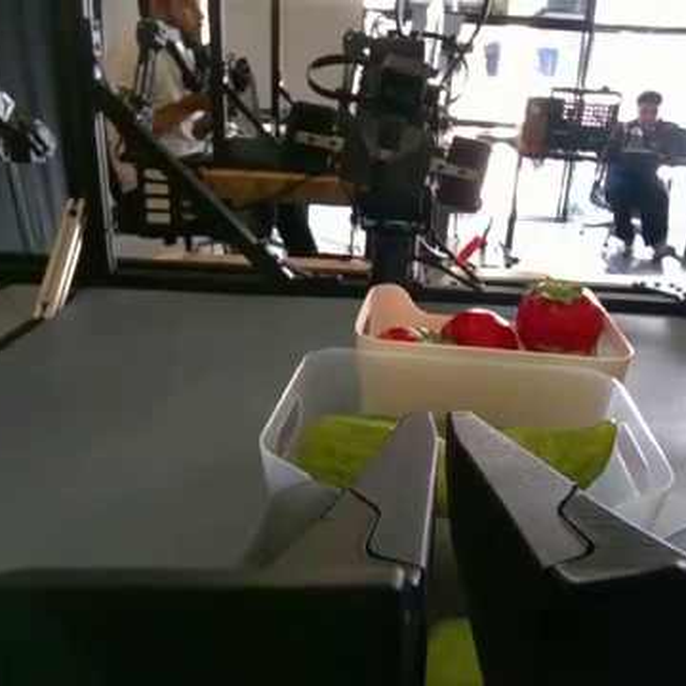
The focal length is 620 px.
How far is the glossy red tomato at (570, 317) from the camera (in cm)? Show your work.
Actual size ≈ 6.9 cm
Edges: (517, 314), (604, 320)
Size in the image = √((604 - 517)² + (320 - 314)²) = 87 px
Depth = focal length × actual size / size in the image = 620 × 6.9 / 87 = 49.2 cm
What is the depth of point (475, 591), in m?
0.084
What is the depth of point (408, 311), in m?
0.551
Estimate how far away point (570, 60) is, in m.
4.168
